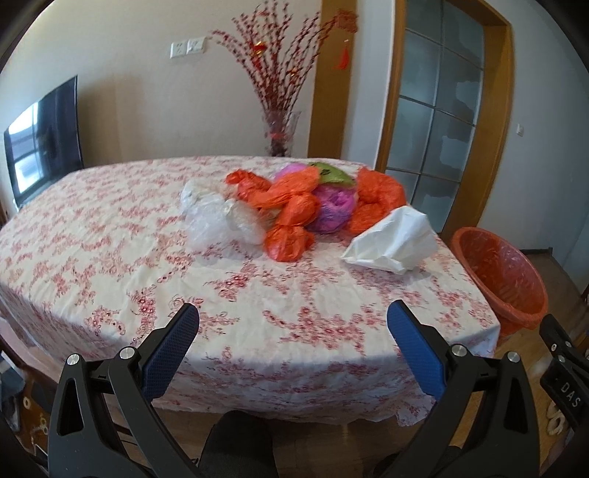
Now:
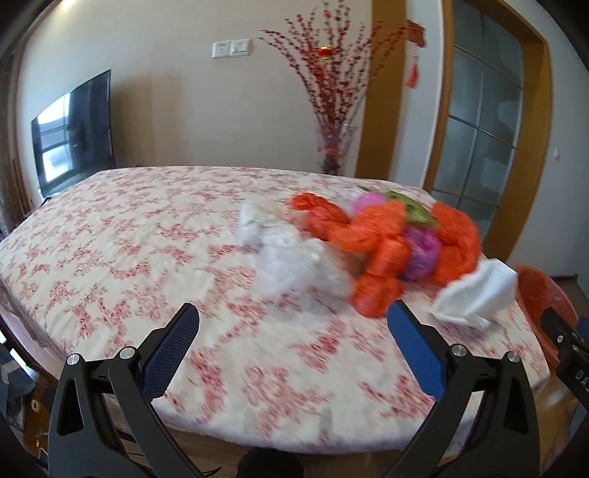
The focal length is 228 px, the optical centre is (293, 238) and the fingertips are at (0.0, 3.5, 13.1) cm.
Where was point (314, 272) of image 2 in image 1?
[226, 223]
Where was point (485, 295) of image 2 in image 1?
[398, 240]
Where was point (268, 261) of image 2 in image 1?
[192, 217]
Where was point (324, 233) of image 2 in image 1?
[247, 198]
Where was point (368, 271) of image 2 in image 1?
[278, 223]
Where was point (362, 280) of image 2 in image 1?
[272, 231]
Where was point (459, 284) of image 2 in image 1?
[368, 230]
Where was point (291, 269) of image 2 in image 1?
[208, 222]
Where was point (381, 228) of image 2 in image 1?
[291, 187]
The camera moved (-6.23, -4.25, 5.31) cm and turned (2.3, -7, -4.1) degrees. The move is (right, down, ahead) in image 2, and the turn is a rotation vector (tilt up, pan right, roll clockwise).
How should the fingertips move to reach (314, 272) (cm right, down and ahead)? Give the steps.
In image 1: (226, 223)
Lens distortion: small
Without the rotation = (226, 223) rotated by (-2.3, 7, 4.1) degrees = (256, 229)
Parallax in x = 256 - 314 = -58 px
Pixels from centre = 256 - 293 = -37 px
Depth = (focal length × move right - pixels from centre × move ahead) / parallax = (228 × (-6.23) - (-37) × 5.31) / (-58) = (-1420.44 - (-196.47)) / (-58) = -1223.97 / (-58) = 21.1 cm
Right of the camera = (x - centre x) × depth / focal length = (314 - 293) × 21.1 / 228 = 1.9 cm
Down from the camera = (y - centre y) × depth / focal length = (272 - 238) × 21.1 / 228 = 3.1 cm
From the fingertips = (right, down, depth) - fingertips = (1.9, 3.1, 21.1) - (0.0, 3.5, 13.1) = (1.9, -0.4, 8.0) cm
Is that point where the fingertips would close? no
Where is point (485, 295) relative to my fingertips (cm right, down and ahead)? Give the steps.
In image 1: (398, 240)
Lens distortion: too large to triangulate
Depth ≈ 18.1 cm
Right of the camera ≈ 21.6 cm
Down from the camera ≈ 6.4 cm
From the fingertips = (right, down, depth) - fingertips = (21.6, 6.4, 18.1) - (0.0, 3.5, 13.1) = (21.6, 2.9, 5.0) cm
Is that point where the fingertips would close? no
